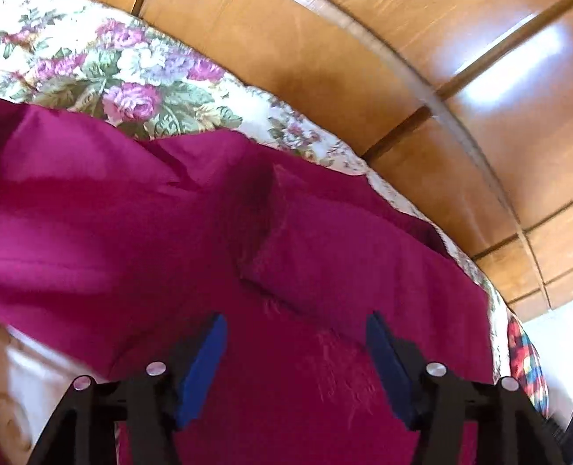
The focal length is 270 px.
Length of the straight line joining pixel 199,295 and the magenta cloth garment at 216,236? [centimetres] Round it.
3 cm
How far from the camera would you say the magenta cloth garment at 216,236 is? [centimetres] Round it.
15 cm
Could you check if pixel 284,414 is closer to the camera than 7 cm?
nope
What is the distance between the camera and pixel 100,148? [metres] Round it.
0.13 m
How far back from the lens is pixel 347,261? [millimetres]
187 mm
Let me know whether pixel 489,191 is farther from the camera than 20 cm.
yep
